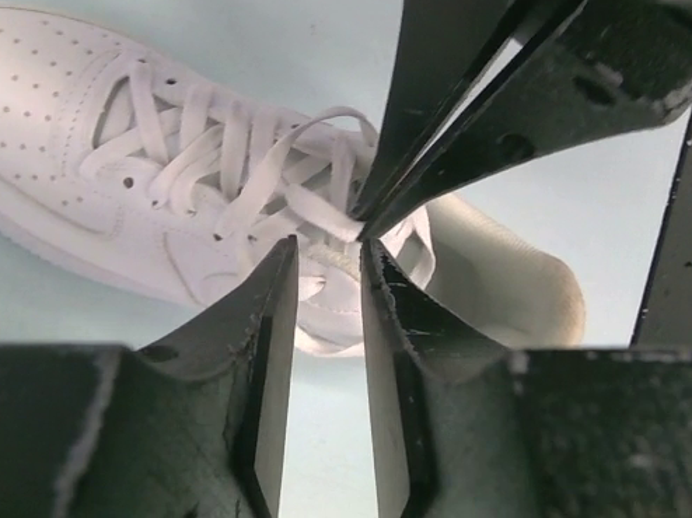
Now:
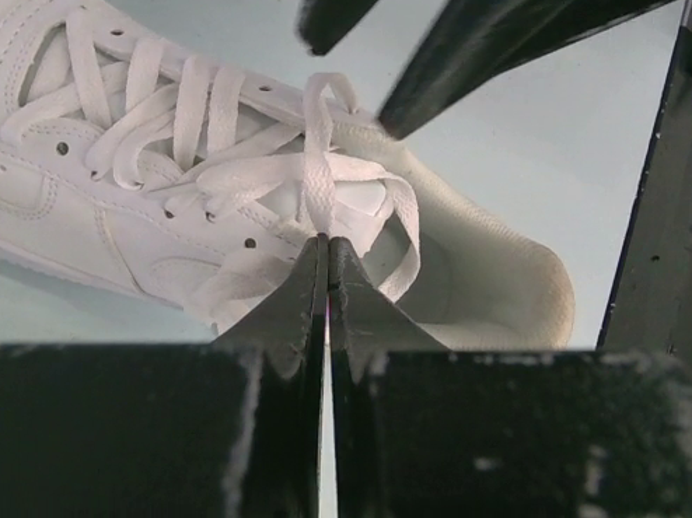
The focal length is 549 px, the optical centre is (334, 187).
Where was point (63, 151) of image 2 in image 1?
[129, 185]
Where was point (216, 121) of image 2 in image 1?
[255, 156]
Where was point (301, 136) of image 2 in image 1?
[329, 167]
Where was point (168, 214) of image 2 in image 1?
[217, 237]
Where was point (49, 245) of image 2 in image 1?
[118, 263]
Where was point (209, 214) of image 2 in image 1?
[251, 237]
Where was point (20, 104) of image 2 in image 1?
[94, 146]
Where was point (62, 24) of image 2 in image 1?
[126, 77]
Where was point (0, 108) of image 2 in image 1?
[78, 150]
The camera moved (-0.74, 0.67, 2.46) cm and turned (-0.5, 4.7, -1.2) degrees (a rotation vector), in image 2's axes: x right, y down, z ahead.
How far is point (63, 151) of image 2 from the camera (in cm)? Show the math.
Same point in image 1: (129, 185)
Lens distortion: small
Corrected for the turn = (129, 185) rotated by (0.5, -4.7, 1.2) degrees = (76, 175)
Parallax in y = 175 − 151 = 24 px
Pixels from centre = 175 − 187 = -12 px
Depth = (focal length × move down − pixels from centre × move ahead) ÷ parallax = (549 × 0.67 − (-12) × 2.46) ÷ 24 = (367.83 − (-29.52)) ÷ 24 = 397.35 ÷ 24 = 16.6 cm
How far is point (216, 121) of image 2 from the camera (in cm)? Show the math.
Same point in image 1: (255, 156)
Lens distortion: small
Corrected for the turn = (255, 156) rotated by (0.5, -4.7, 1.2) degrees = (209, 149)
Parallax in y = 149 − 121 = 28 px
Pixels from centre = 149 − 187 = -38 px
Depth = (focal length × move down − pixels from centre × move ahead) ÷ parallax = (549 × 0.67 − (-38) × 2.46) ÷ 28 = (367.83 − (-93.48)) ÷ 28 = 461.31 ÷ 28 = 16.5 cm
